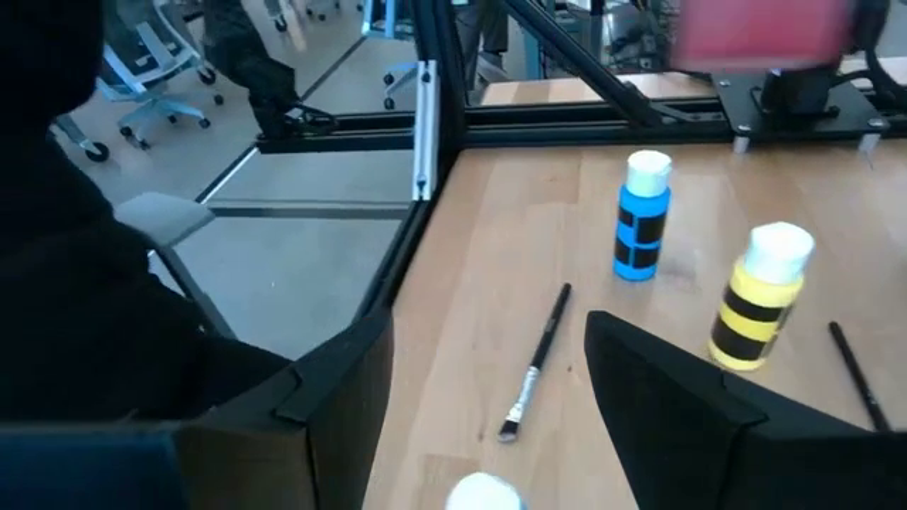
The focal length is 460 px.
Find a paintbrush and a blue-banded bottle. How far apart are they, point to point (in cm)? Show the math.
Paintbrush: pixel (536, 364), depth ≈ 31.2 cm
Blue-banded bottle: pixel (639, 217), depth ≈ 32.0 cm
Offset in the image plane ≈ 12.4 cm
Depth offset = 32.0 − 31.2 = 0.8 cm
Distance = √(offset in the image plane² + depth offset²) = √(12.4² + 0.8²) = 12.4 cm
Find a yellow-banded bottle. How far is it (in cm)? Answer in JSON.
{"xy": [758, 296], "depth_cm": 24.7}
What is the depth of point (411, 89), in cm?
275.0
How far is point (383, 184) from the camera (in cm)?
205.6
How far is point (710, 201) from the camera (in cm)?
41.3
